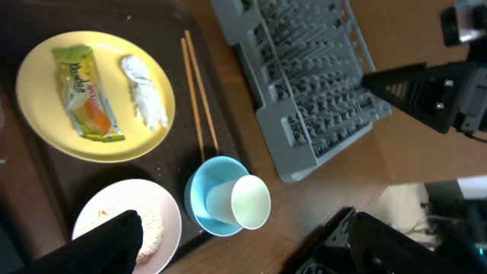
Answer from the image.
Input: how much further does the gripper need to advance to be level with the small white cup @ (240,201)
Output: 22.0cm forward.
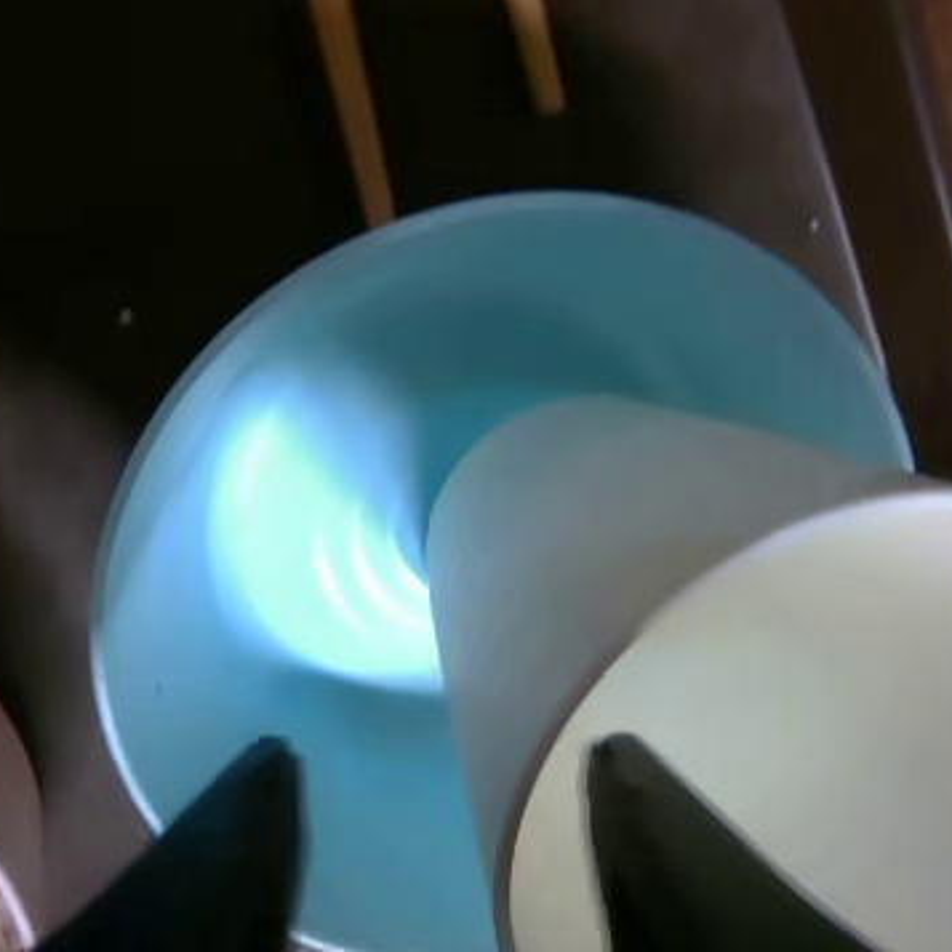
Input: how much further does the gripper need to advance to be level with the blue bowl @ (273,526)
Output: 5.7cm forward.
